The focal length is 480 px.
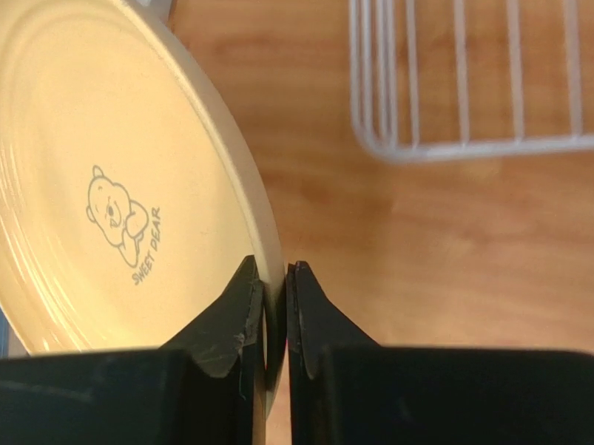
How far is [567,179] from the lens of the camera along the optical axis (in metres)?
0.303

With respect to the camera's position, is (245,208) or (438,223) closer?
(245,208)

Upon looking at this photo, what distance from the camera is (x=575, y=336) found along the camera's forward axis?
0.298 metres

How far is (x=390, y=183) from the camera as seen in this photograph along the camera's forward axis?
12.81 inches

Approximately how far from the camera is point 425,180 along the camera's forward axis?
32.1 centimetres

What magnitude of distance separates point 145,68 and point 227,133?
5.9 cm

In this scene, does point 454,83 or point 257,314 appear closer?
point 257,314

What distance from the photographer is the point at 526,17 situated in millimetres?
311

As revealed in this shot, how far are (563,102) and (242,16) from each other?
22.9 cm

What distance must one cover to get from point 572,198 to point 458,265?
8.1 cm

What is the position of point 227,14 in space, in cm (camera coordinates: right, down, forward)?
(-5.3, -15.8, 35.6)

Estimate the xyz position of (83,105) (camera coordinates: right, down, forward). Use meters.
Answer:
(-0.083, -0.046, 0.181)

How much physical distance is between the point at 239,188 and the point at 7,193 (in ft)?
0.553

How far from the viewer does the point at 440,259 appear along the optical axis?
31.7 centimetres

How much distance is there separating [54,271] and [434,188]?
233 mm

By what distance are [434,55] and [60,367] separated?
13.08 inches

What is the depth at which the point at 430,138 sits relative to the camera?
1.053 feet

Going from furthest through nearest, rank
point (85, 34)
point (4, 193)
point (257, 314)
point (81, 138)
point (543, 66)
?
point (543, 66) > point (4, 193) > point (81, 138) > point (85, 34) > point (257, 314)

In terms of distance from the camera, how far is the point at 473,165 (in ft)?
1.032

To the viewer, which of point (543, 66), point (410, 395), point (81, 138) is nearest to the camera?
point (410, 395)

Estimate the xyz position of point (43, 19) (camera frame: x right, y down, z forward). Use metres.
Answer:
(-0.092, -0.073, 0.166)

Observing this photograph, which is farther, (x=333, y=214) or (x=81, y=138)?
(x=333, y=214)

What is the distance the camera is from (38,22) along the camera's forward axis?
0.168 metres
